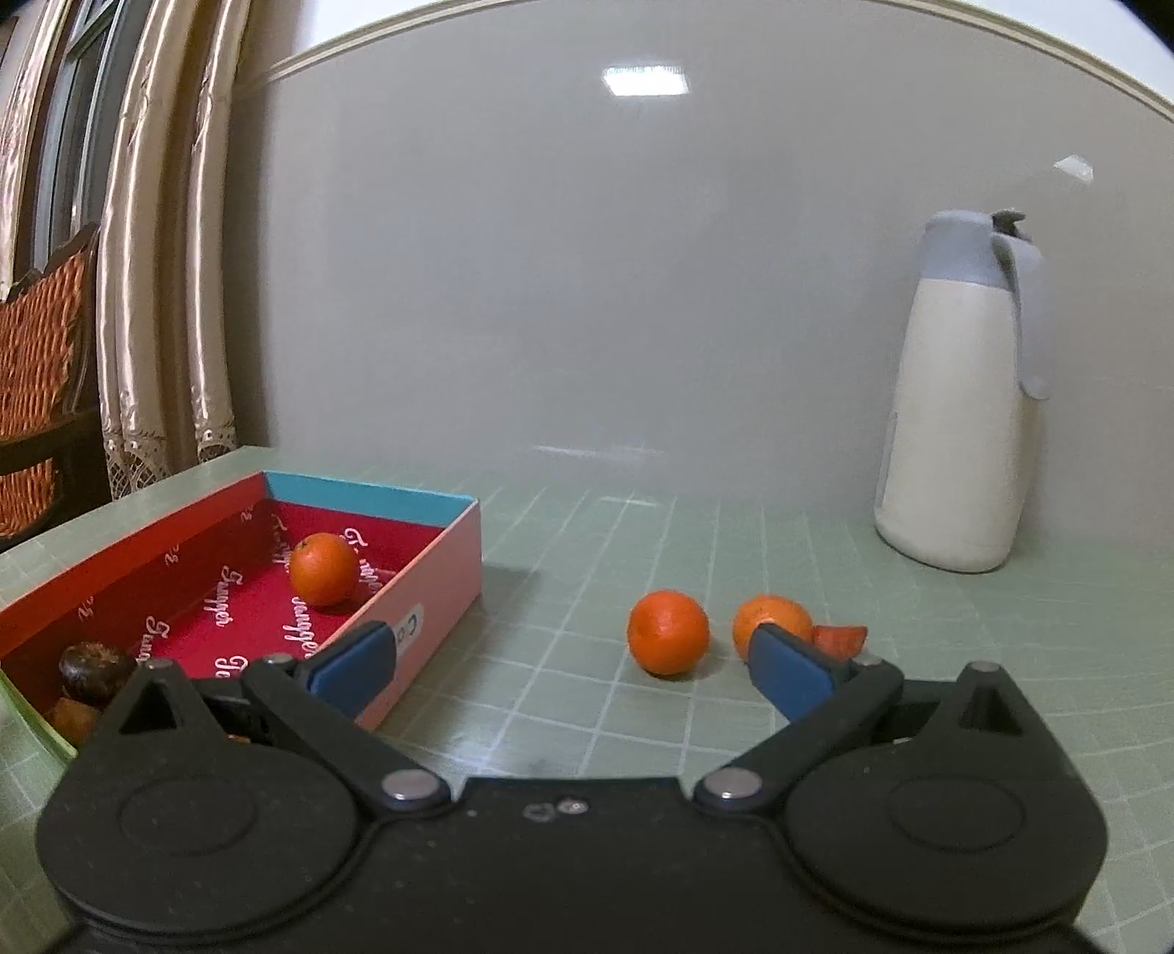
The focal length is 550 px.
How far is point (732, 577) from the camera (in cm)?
34.0
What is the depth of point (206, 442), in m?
0.604
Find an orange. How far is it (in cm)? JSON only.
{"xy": [666, 624], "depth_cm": 23.5}
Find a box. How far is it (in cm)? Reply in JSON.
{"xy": [197, 591], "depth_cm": 27.2}
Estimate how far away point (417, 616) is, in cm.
23.2
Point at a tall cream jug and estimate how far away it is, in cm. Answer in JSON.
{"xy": [976, 359], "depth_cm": 28.7}
